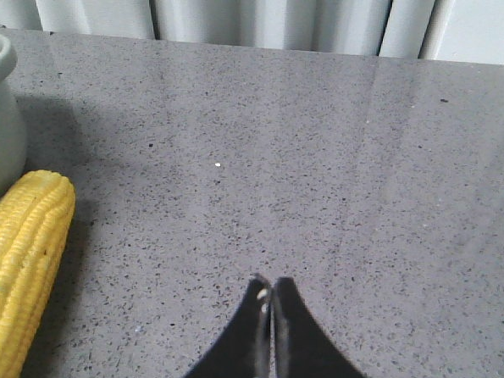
What's the straight-line gap from fingertip to the corn at (x=36, y=209)? Report lengths in meters. 0.199 meters.
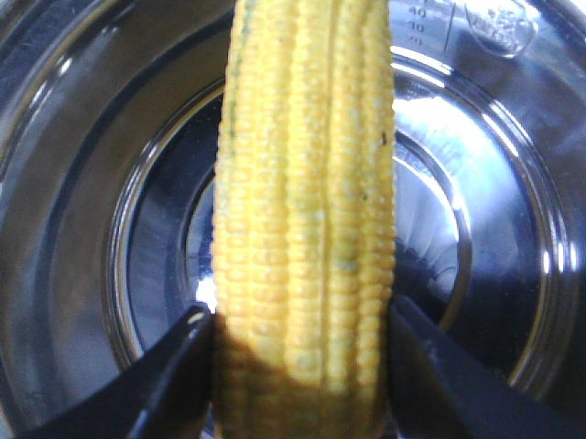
What's the straight-line gap from fingertip to the corn at (x=304, y=247)? Report lengths in meters. 0.029 meters.
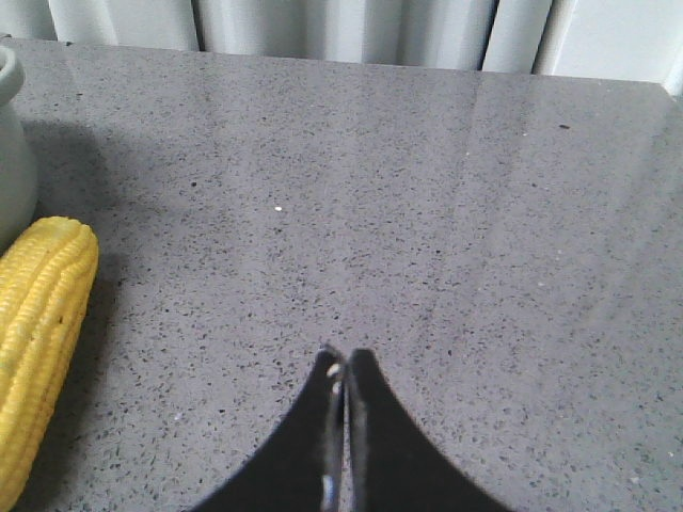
What's the straight-line gap from fingertip to the corn at (x=48, y=267)? Report lengths in meters. 0.197 meters.
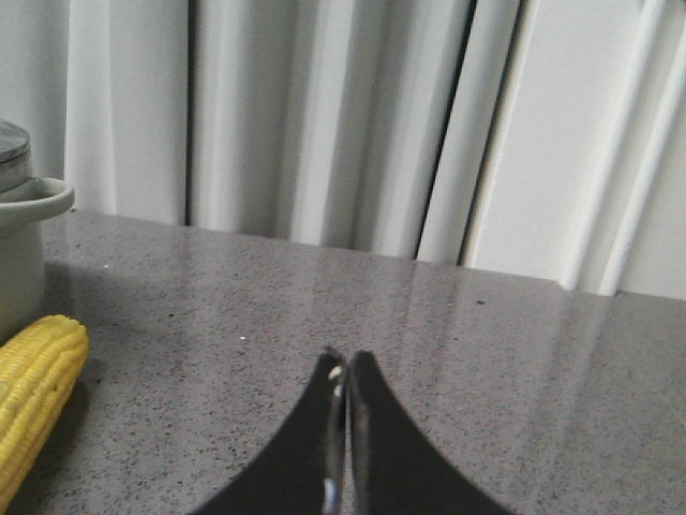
What's the straight-line gap from fingertip to the corn at (x=44, y=358)? Report lengths in meters. 0.248 meters.
